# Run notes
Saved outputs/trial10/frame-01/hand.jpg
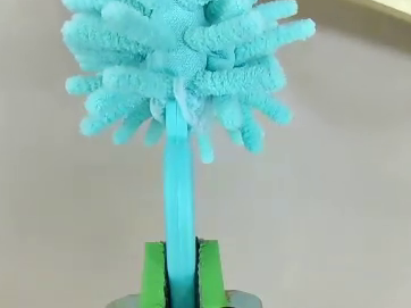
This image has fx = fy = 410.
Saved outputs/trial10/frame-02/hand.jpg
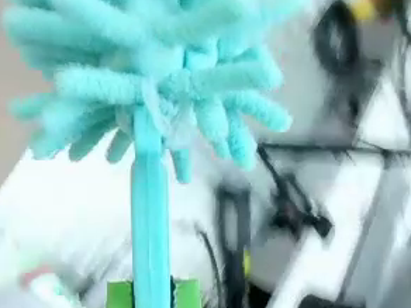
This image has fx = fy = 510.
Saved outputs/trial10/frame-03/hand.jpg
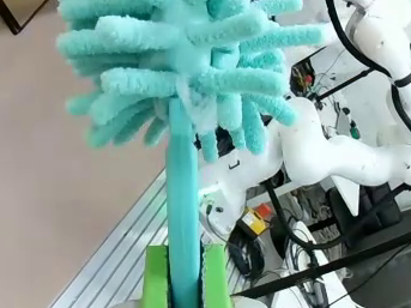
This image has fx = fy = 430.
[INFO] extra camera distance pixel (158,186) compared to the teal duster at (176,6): 77.6 centimetres
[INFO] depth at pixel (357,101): 361.4 centimetres
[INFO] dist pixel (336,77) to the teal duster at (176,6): 336.7 centimetres
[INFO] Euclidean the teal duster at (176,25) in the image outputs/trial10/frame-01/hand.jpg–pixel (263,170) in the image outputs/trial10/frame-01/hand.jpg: 29.3 centimetres
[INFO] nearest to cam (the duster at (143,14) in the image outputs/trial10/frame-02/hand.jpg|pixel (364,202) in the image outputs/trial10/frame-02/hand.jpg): the duster at (143,14) in the image outputs/trial10/frame-02/hand.jpg
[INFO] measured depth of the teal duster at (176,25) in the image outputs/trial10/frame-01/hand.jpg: 11.5 centimetres
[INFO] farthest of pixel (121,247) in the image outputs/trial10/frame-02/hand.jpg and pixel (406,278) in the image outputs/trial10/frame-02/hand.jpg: pixel (406,278) in the image outputs/trial10/frame-02/hand.jpg
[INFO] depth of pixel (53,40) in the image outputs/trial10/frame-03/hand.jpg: 80.9 centimetres
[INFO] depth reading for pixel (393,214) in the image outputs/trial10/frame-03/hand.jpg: 315.4 centimetres
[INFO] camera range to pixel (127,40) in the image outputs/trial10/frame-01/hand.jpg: 11.4 centimetres
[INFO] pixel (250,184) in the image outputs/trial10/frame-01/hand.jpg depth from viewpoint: 39.6 centimetres
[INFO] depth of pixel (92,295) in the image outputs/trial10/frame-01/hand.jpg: 39.1 centimetres
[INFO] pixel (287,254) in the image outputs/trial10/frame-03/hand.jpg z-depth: 130.9 centimetres
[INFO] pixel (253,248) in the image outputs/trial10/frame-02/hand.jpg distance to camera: 88.4 centimetres
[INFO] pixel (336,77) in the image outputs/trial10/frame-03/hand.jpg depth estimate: 327.0 centimetres
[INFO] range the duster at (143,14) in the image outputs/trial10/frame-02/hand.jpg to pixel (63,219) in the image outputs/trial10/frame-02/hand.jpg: 55.6 centimetres
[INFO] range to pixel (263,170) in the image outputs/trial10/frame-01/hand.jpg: 39.6 centimetres
